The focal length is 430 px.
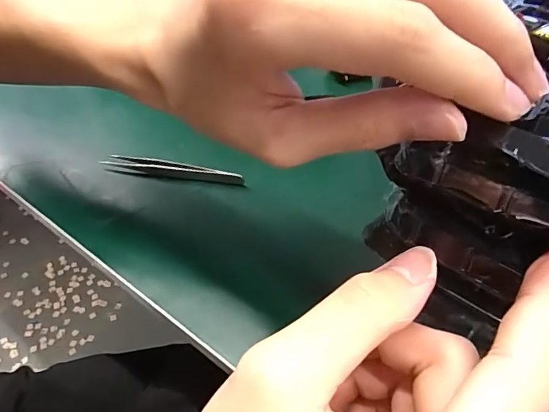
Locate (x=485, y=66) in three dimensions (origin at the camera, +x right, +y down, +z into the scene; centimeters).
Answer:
(6.1, -4.0, 12.1)

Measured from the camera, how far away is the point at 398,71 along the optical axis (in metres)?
0.12

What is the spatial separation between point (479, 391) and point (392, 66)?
8.9 cm

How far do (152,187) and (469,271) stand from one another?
23.8 cm

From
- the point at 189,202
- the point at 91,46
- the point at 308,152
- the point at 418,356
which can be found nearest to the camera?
the point at 418,356

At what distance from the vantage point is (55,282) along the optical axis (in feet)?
4.01

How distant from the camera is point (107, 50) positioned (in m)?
0.20

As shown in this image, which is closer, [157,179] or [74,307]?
[157,179]

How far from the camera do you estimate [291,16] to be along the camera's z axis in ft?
0.38

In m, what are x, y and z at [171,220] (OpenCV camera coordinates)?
(-0.072, 0.010, 0.304)

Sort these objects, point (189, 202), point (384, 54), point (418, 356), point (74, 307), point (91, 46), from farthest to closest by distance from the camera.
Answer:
point (74, 307) > point (189, 202) > point (91, 46) > point (418, 356) > point (384, 54)

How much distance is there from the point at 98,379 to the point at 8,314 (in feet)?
3.04

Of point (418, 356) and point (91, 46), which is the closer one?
point (418, 356)

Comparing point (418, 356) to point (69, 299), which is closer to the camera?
point (418, 356)

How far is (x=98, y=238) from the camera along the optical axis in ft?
0.97

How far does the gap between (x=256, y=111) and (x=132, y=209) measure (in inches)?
7.52

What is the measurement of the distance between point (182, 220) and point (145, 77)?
4.98 inches

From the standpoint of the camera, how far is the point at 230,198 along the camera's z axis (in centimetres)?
30.9

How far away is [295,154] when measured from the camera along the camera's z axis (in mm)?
159

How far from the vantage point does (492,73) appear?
0.403 ft

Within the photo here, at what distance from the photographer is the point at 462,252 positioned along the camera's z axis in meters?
0.17

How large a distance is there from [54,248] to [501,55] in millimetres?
1393

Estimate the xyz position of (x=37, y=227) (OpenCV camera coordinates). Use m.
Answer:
(-0.734, 0.069, 1.360)
